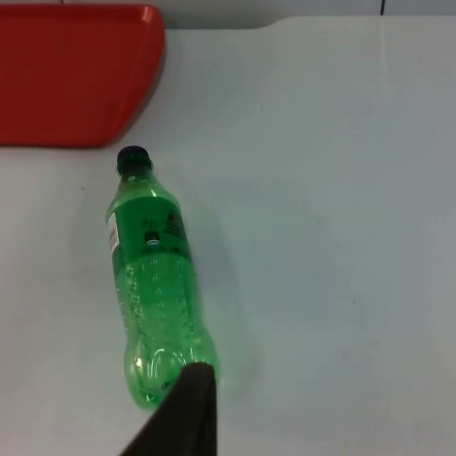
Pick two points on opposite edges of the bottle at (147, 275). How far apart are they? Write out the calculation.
Real size: about 5.6 cm
Edge pixels: (116, 283), (192, 264)
Apparent size = sqrt((192 - 116)^2 + (283 - 264)^2) = 78 px
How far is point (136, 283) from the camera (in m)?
0.40
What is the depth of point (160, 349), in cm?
36.4
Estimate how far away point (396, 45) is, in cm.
68.4
